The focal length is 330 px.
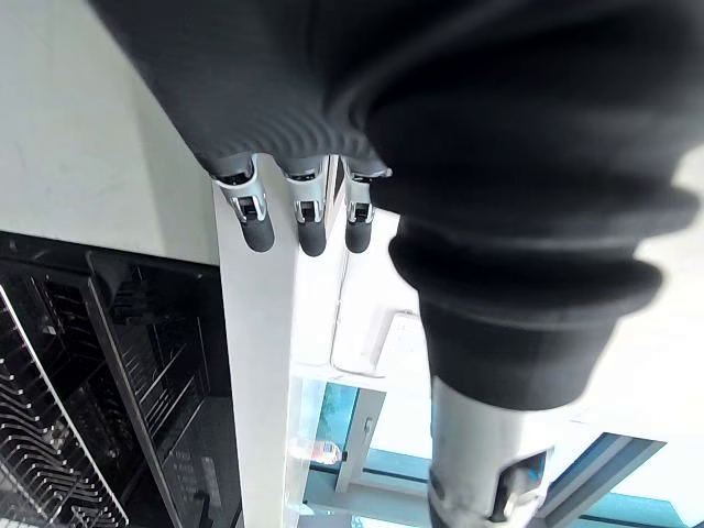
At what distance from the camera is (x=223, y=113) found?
0.07 meters

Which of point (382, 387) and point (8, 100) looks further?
point (382, 387)

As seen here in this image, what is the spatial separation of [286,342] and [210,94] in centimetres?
15.1

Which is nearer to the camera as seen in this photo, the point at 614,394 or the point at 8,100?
the point at 8,100

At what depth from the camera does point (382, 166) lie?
0.370 feet

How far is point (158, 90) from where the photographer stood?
68 mm

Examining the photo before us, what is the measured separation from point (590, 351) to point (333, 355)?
2.791 ft

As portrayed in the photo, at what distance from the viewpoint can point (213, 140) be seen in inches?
3.25

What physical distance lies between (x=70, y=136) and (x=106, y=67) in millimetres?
41

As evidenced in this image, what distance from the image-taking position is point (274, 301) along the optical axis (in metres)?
0.18

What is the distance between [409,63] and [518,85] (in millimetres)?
16

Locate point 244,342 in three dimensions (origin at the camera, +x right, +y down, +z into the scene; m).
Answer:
(-0.069, 0.042, 0.198)

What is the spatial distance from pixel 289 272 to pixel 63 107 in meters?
0.12

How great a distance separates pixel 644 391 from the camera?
77.3 cm

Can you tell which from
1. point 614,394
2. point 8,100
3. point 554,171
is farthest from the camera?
point 614,394

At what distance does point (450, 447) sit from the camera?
0.07 m

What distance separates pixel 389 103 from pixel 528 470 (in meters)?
0.08

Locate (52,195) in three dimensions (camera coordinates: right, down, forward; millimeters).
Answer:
(-158, -40, 171)

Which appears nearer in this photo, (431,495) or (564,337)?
(564,337)

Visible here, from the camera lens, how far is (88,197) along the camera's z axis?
166 millimetres

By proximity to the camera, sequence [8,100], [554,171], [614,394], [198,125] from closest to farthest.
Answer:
[554,171] < [198,125] < [8,100] < [614,394]

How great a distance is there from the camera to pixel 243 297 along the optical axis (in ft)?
0.58

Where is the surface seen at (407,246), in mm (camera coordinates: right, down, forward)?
(10, -5, 68)
